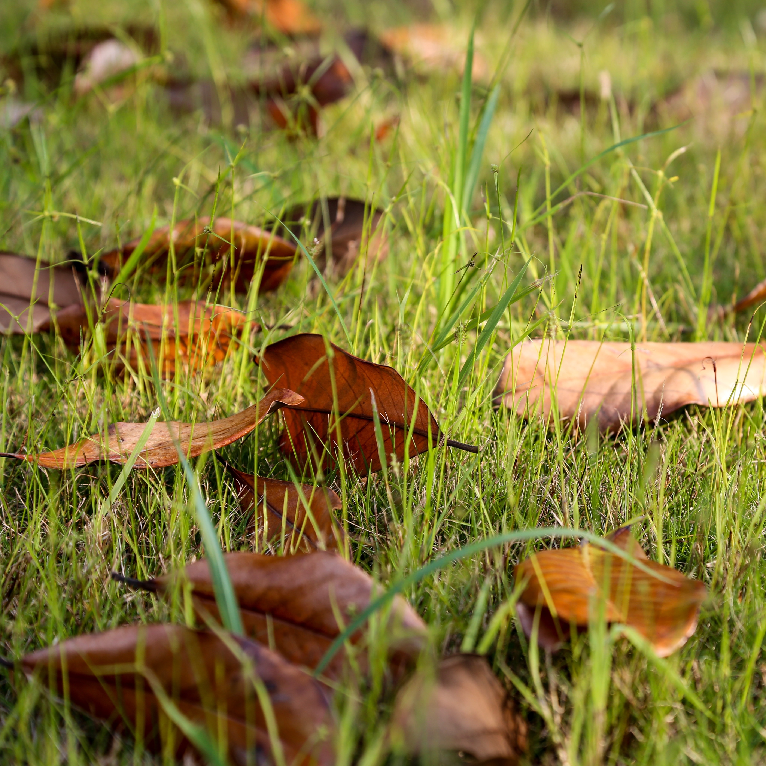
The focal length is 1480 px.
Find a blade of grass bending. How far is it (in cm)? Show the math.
Location: (468, 553)
Endpoints: (314, 669), (613, 542)
Size in the image = √((613 − 314)² + (669 − 542)²) = 325 px
Physical size ≈ 10.5 cm
Distance = focal length × physical size / size in the image = 1480 × 10.5 / 325 = 47.8 cm
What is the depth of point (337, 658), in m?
0.491
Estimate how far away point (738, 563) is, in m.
0.543
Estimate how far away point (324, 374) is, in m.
0.585
